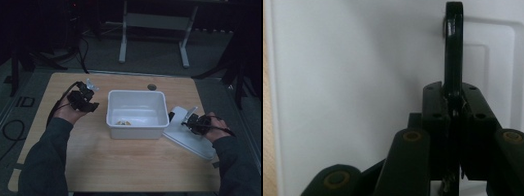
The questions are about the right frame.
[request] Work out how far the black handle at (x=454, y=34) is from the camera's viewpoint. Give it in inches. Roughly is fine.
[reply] 3 in
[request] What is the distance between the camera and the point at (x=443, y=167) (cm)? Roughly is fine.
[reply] 8 cm
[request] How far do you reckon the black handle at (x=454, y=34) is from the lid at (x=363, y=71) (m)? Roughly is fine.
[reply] 0.07 m
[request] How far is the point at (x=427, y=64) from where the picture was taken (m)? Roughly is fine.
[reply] 0.15 m
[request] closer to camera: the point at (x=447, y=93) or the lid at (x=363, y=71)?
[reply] The point at (x=447, y=93)
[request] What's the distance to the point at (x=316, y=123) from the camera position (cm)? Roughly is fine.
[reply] 14 cm
